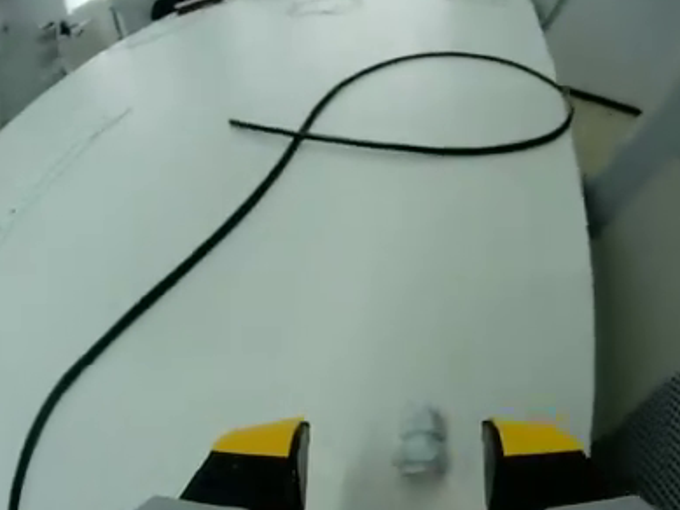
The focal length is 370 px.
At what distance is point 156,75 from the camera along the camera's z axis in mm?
530

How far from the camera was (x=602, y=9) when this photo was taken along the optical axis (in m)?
1.330

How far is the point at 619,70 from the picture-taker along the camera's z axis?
5.082 feet

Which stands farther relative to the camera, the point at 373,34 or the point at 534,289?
the point at 373,34

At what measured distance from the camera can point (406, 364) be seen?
185 millimetres

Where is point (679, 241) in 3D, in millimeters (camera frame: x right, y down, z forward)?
(201, -8, 152)

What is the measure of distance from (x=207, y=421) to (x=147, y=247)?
14.9cm

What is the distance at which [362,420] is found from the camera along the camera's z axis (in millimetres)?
169

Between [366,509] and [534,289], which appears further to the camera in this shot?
[534,289]

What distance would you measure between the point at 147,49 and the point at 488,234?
0.875m

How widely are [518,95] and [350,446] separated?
15.74 inches

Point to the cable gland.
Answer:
(422, 446)

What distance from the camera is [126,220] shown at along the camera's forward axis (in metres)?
0.285

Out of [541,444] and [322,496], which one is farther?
[322,496]

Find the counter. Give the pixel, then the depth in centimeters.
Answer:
(355, 236), 24.5 centimeters

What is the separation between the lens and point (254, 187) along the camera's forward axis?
29.0 cm

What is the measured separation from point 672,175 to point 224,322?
0.304m

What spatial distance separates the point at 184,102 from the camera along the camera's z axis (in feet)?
1.401

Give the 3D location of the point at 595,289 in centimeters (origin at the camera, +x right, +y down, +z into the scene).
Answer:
(17.6, 2.4, 21.2)
